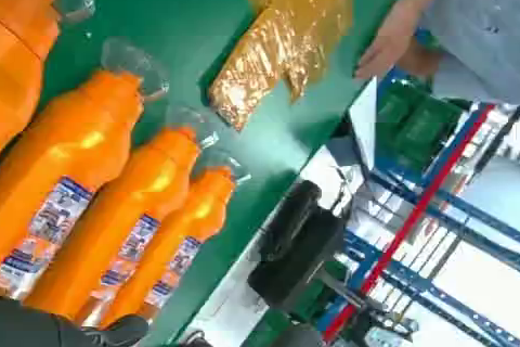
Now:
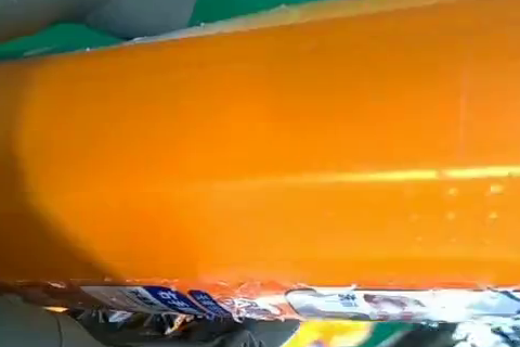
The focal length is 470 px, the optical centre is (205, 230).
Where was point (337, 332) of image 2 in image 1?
[201, 225]
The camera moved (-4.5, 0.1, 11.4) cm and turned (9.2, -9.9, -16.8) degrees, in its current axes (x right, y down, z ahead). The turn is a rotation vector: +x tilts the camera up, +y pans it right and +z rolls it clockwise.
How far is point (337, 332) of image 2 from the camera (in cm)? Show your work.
Same point in image 1: (201, 225)
Lens distortion: small
Corrected for the turn = (201, 225) rotated by (-9.2, 9.9, 16.8) degrees = (273, 312)
Shift in x = 273 - 337 = -64 px
Pixels from centre = 273 - 205 = 68 px
Depth = (focal length · move right - pixels from centre · move ahead) / shift = (470 · (-4.5) - 68 · 11.4) / (-64) = (-2115 - 775.2) / (-64) = -2890.2 / (-64) = 45.2 cm
